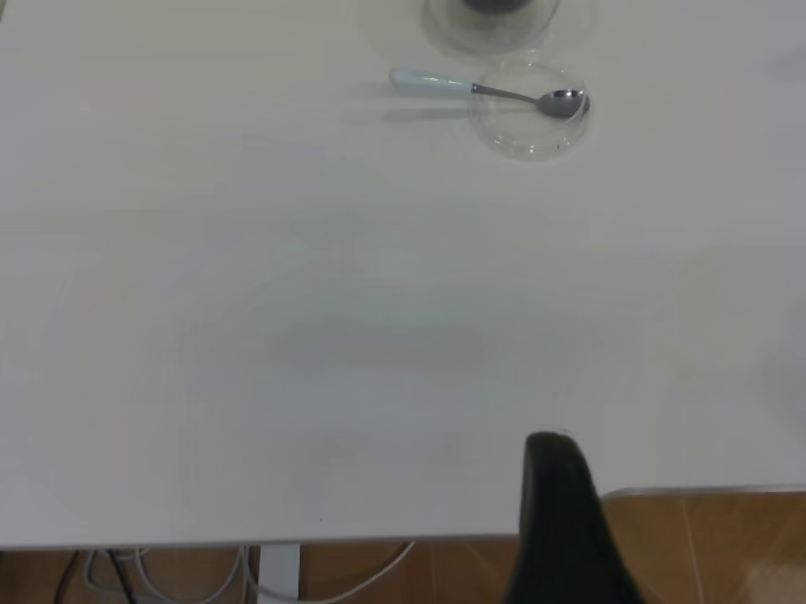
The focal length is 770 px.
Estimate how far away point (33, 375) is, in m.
0.499
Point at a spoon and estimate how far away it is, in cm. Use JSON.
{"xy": [561, 103], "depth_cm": 57.9}
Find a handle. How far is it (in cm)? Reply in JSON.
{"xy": [412, 82], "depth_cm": 59.2}
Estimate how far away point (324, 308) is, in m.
0.517
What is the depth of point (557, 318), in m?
0.512
